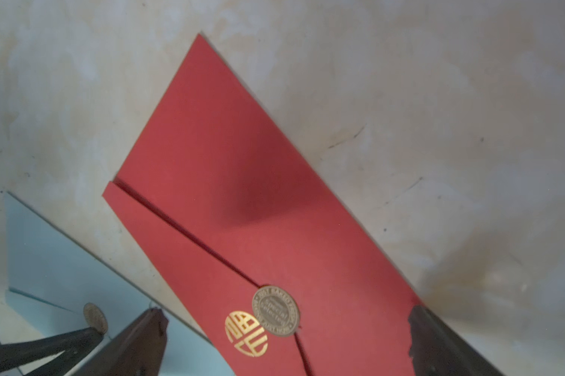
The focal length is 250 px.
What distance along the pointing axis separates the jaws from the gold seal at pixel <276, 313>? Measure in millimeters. Estimated 20 mm.
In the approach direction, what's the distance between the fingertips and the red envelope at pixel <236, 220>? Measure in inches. I'd say 1.4 in.
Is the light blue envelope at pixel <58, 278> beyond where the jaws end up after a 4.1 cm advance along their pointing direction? Yes
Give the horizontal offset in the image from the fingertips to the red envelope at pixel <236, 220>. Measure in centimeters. 2.6 cm to the left to line up with the red envelope at pixel <236, 220>.
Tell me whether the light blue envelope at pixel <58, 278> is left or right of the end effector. It's left for the light blue envelope at pixel <58, 278>.
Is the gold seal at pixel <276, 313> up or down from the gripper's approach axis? To aim directly at the gold seal at pixel <276, 313>, the end effector must shift, in its own frame, down.
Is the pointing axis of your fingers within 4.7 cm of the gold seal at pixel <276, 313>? Yes
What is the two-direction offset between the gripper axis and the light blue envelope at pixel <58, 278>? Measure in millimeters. To line the gripper up with the light blue envelope at pixel <58, 278> in its own frame, it should move 176 mm to the left and 67 mm down.
